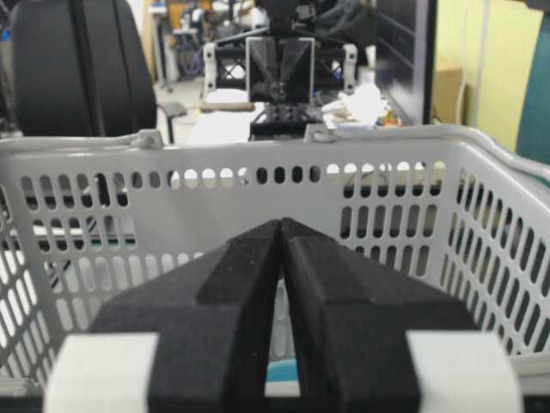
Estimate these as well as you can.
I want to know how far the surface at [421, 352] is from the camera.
0.079 m
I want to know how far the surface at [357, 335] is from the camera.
0.083 m
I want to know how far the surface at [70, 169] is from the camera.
0.447 m
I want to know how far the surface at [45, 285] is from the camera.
0.492 m
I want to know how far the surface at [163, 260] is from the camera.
0.491 m
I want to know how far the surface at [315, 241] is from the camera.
0.133 m
